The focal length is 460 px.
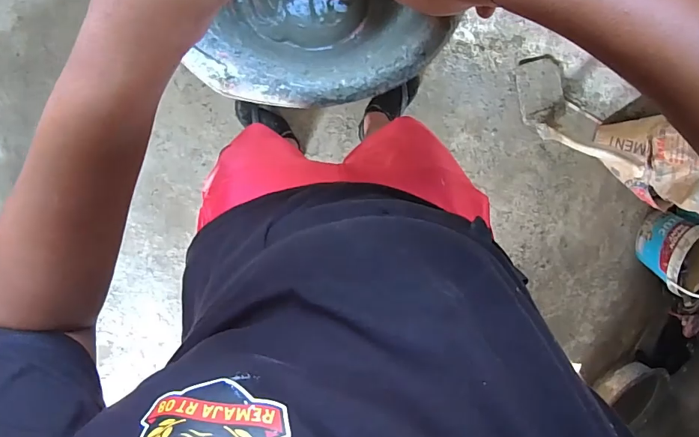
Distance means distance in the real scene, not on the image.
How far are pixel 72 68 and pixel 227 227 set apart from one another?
31.5cm

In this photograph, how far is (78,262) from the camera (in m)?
0.239

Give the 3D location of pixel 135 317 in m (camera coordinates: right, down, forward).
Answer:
(-0.699, 0.335, 1.391)

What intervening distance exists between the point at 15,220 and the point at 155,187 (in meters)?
1.138

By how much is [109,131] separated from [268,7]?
397mm

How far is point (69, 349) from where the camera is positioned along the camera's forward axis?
25.5 centimetres

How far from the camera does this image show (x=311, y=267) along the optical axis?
12.53 inches

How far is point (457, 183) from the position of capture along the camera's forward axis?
0.618 metres

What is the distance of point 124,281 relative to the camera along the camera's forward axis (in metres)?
1.337

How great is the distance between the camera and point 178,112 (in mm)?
1208

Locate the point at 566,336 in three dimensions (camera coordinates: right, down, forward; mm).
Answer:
(929, 486, 1752)

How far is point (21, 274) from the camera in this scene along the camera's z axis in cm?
22.0

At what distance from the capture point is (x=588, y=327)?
1.743 meters

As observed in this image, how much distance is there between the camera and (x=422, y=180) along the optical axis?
59.0cm

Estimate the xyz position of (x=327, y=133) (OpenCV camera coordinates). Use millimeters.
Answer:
(-60, -241, 1306)
